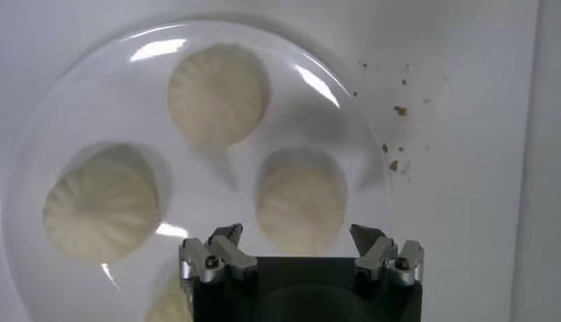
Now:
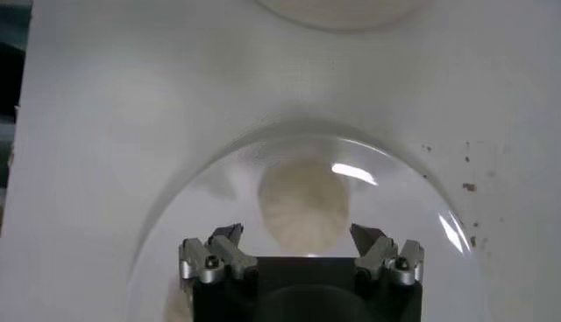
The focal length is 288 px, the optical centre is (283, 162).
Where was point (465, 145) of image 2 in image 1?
[404, 67]
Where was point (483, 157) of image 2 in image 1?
[420, 82]
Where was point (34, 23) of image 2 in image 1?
out of view
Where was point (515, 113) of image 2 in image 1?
[463, 40]
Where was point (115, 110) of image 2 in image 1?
out of view
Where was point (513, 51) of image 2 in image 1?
out of view
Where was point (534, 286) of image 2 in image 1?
[445, 213]
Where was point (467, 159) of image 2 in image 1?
[403, 81]
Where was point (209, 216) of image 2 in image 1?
[116, 102]
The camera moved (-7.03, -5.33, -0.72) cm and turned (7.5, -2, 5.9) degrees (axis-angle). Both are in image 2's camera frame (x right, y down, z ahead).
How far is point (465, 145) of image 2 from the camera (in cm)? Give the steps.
In image 1: (404, 67)
Lens distortion: small
Corrected for the turn = (404, 67) rotated by (-7.5, 2, -5.9) degrees = (403, 94)
Shift in x = 403 - 465 = -62 px
Pixels from centre = 403 - 283 = 120 px
Depth = (focal length * move right - pixels from centre * move ahead) / shift = (288 * (-7.03) - 120 * (-0.72)) / (-62) = (-2024.64 - (-86.4)) / (-62) = -1938.24 / (-62) = 31.3 cm
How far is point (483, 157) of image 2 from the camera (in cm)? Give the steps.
In image 1: (420, 82)
Lens distortion: small
Corrected for the turn = (420, 82) rotated by (-7.5, 2, -5.9) degrees = (421, 107)
Shift in x = 421 - 483 = -62 px
Pixels from centre = 421 - 283 = 138 px
Depth = (focal length * move right - pixels from centre * move ahead) / shift = (288 * (-7.03) - 138 * (-0.72)) / (-62) = (-2024.64 - (-99.36)) / (-62) = -1925.28 / (-62) = 31.1 cm
